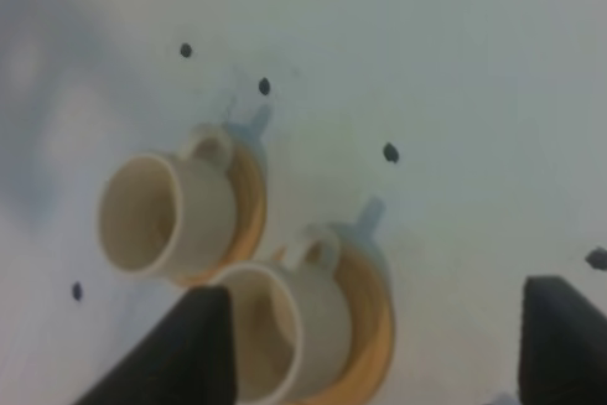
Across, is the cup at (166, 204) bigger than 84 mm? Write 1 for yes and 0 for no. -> 0
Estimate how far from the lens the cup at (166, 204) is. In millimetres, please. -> 367 mm
